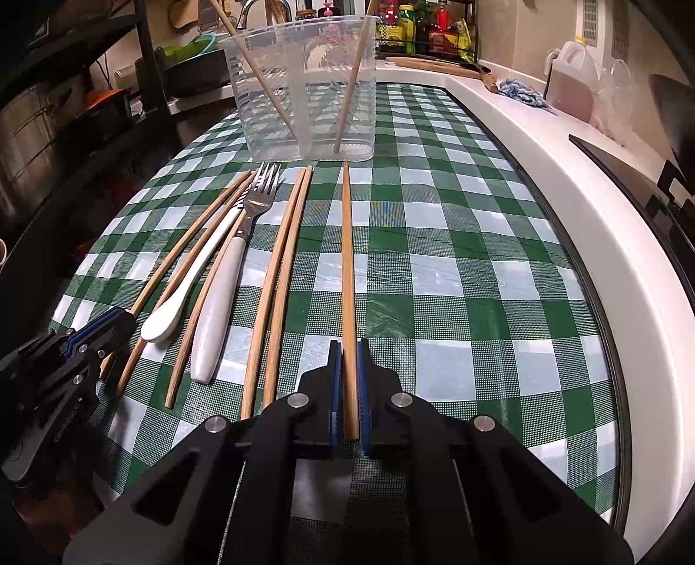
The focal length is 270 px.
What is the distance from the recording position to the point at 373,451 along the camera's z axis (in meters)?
0.065

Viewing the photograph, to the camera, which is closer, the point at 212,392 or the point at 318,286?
the point at 212,392

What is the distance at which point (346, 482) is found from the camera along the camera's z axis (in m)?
0.090

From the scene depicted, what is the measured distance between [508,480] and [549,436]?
83 mm

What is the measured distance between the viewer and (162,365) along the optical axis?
0.123m

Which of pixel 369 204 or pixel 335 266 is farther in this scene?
pixel 369 204

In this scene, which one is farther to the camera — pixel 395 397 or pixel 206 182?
pixel 206 182

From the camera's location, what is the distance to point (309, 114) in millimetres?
219

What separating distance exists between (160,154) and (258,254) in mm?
861

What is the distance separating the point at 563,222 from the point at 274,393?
0.768 ft

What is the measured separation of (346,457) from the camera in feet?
0.320

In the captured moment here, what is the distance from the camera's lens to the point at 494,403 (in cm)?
10.6

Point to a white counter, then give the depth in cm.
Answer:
[565, 183], 14.7 cm

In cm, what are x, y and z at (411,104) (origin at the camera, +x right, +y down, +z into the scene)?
(11.8, -32.9, 39.9)

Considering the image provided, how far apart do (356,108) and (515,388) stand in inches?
9.93

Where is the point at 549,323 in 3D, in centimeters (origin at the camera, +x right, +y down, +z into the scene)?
(12.4, 2.4, 12.8)

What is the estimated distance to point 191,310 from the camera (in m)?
0.147

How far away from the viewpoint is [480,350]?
12.4cm
